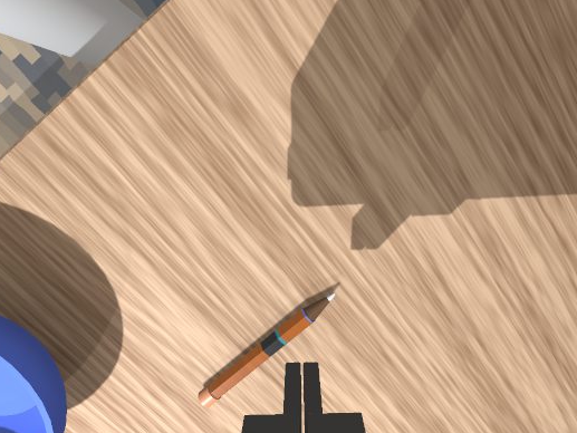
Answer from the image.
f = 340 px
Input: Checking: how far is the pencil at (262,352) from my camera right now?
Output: 178 mm
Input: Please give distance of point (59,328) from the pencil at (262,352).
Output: 111 mm
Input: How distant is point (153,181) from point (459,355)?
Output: 192 mm
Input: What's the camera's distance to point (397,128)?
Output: 162 mm
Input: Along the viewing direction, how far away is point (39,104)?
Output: 963 mm
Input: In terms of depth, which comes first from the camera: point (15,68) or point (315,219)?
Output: point (315,219)
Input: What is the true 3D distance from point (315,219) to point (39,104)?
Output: 1081 mm
